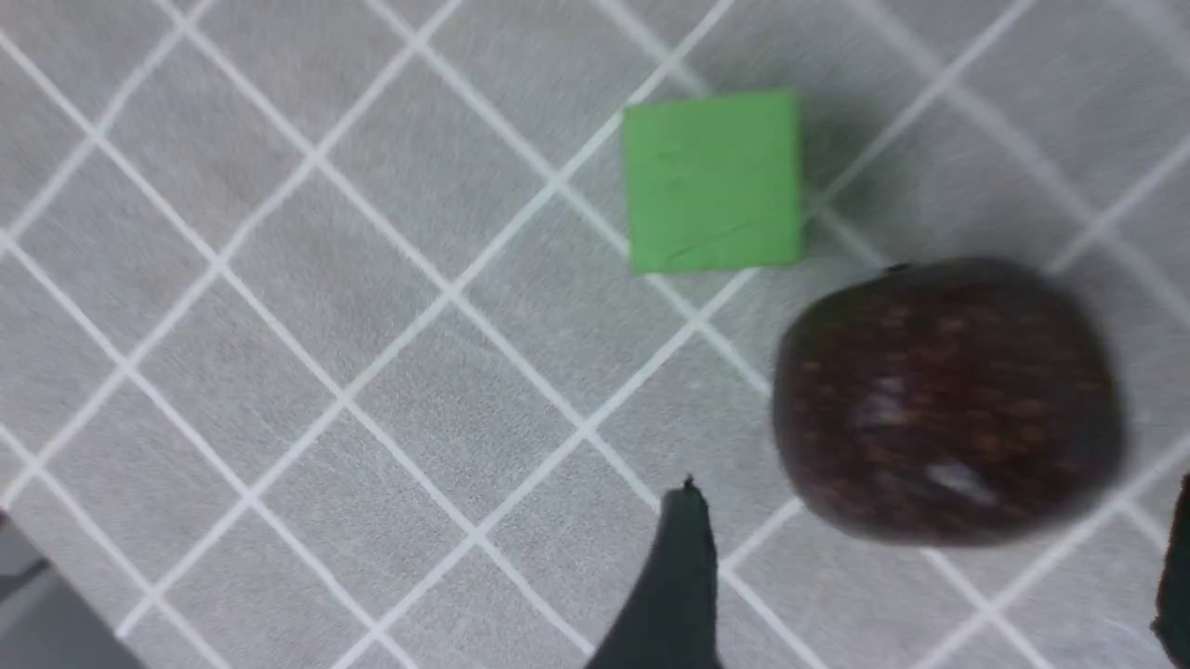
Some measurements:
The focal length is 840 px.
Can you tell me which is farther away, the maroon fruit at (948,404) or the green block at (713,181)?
The green block
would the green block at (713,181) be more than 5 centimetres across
No
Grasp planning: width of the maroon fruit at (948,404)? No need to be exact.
6 centimetres
